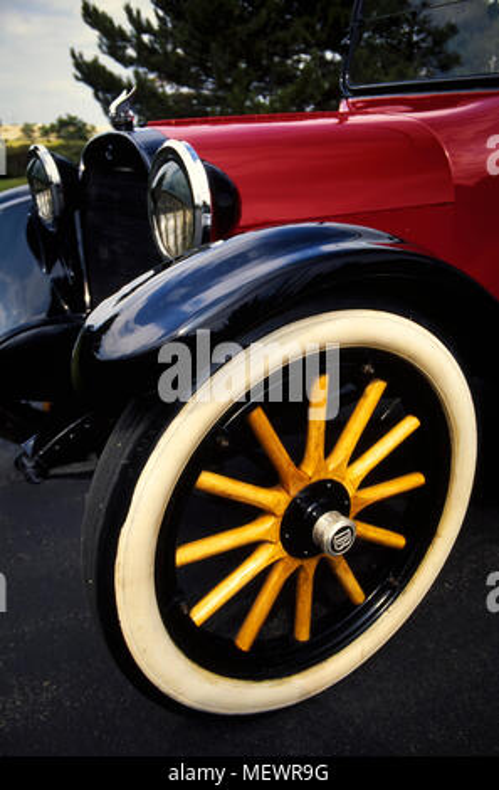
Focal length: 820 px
Nearer to camera: the hood seen at [321, 162], or the surface at [444, 402]?
The surface at [444, 402].
Camera distance of the front wheel seen at [283, 515]?
~5.0 feet.
How far is the headlight lens seen at [178, 199] from where the picture was taken?
~5.6 feet.
Of the surface at [54, 390] and the surface at [94, 550], which one is farther from the camera?
The surface at [54, 390].
Camera-to-surface at [140, 644] range?
~4.5 feet.
